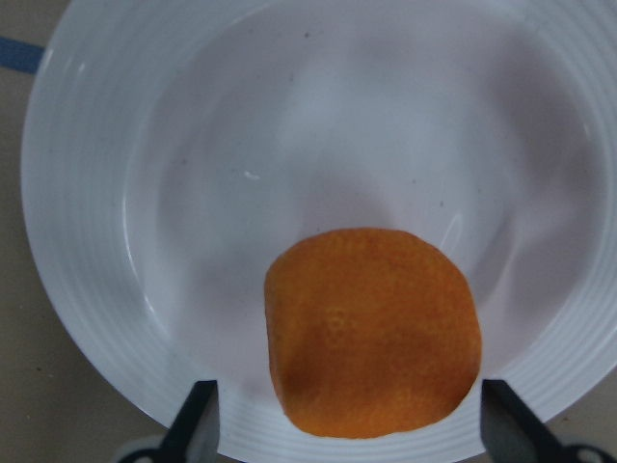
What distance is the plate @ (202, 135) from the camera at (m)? 0.153
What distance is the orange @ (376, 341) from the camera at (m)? 0.126
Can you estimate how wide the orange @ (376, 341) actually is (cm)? 6.5
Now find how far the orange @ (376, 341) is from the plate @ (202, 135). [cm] 8.9
